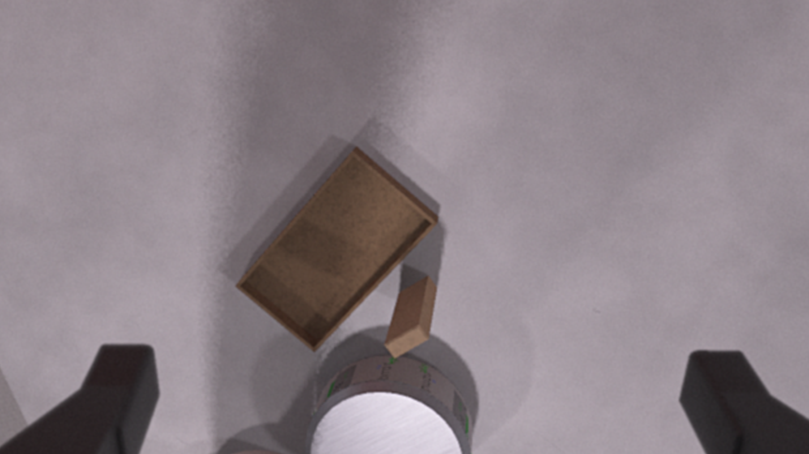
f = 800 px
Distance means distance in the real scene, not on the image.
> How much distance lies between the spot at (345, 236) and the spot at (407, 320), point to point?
6.1 cm
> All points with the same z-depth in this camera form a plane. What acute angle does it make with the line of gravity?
70°
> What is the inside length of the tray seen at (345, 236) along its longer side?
9.4 cm
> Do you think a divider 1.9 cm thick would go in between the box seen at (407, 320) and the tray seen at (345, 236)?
no
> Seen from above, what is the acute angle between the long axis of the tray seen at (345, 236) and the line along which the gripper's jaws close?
51°
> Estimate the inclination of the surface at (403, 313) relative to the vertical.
0°
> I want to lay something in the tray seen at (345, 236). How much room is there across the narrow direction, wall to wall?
5.1 cm
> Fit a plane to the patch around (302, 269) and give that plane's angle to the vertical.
90°
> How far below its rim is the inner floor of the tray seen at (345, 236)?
0.9 cm
